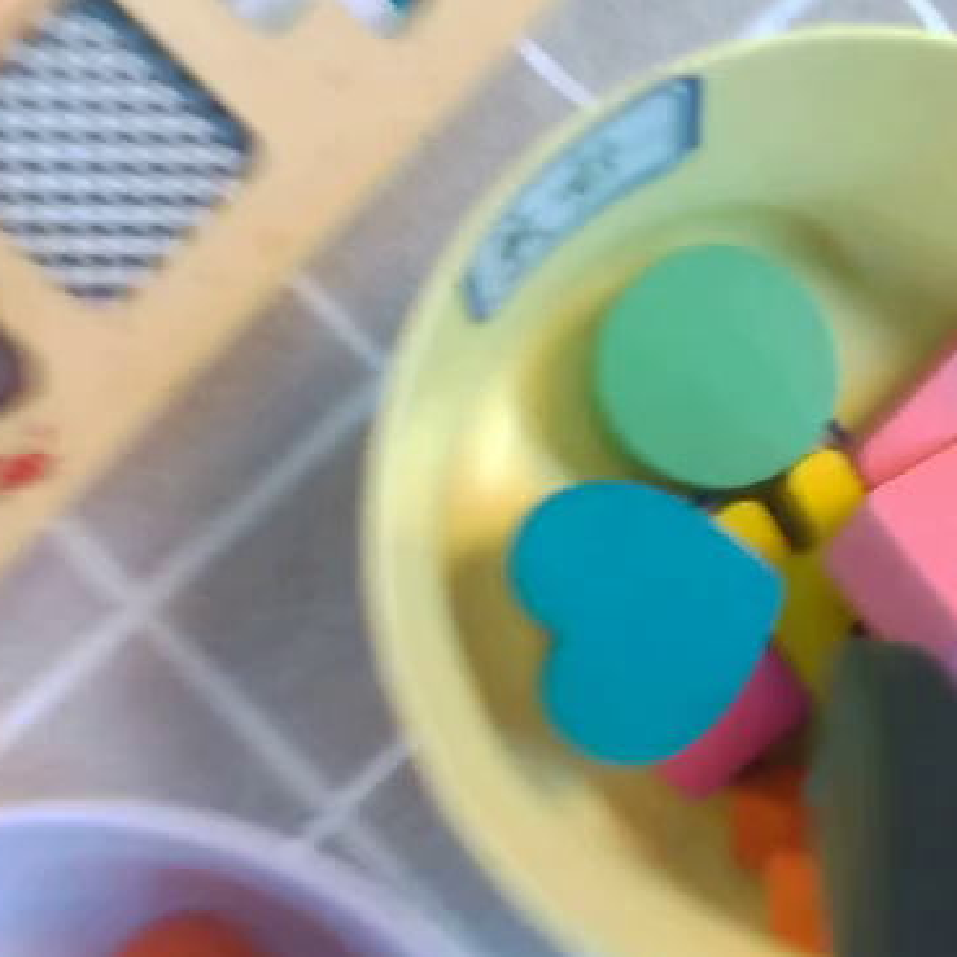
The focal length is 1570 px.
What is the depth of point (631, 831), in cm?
20.6
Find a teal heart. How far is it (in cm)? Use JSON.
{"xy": [652, 600], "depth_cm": 19.2}
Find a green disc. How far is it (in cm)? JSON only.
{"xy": [717, 348], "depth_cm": 20.3}
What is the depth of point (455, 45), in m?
0.225
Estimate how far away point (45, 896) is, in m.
0.197
